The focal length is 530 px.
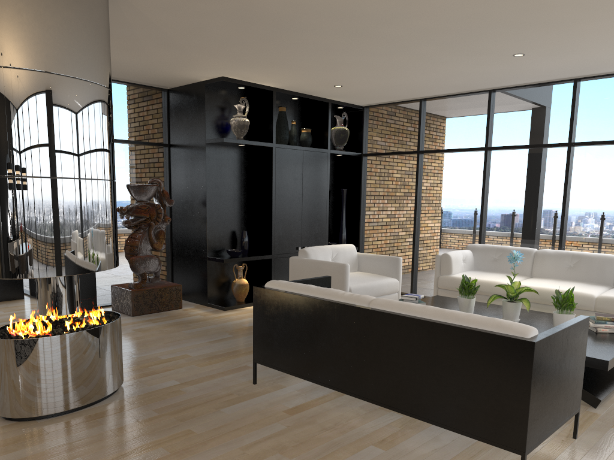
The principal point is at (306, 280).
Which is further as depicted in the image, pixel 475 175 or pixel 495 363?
pixel 475 175

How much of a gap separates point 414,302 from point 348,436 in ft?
6.74

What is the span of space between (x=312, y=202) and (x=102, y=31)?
424 cm

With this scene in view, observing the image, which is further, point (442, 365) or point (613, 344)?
point (613, 344)

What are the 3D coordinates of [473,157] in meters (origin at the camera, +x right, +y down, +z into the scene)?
(2.15, -1.59, 6.80)

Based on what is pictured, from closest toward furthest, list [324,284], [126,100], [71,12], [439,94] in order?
1. [71,12]
2. [324,284]
3. [126,100]
4. [439,94]

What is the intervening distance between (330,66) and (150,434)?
409 cm

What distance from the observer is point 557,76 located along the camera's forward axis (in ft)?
19.0

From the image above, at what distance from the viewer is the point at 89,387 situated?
3462mm

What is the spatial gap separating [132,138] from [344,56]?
2.99m

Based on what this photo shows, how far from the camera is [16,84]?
2950 mm

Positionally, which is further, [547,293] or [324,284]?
[547,293]

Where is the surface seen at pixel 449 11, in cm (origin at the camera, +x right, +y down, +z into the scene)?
(102, -194, 381)

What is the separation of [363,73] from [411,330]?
380cm

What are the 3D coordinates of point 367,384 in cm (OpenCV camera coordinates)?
(37, 63, 320)

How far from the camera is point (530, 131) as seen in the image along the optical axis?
6.27 m

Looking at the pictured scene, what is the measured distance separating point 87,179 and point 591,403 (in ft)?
12.0

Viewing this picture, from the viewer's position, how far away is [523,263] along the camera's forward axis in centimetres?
610

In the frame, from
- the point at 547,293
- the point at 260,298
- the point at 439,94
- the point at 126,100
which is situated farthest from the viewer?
the point at 439,94

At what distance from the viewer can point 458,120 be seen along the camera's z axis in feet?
22.6

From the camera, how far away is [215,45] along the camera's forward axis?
15.7 ft

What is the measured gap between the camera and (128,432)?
10.3 ft

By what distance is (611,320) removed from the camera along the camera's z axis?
4.26 metres
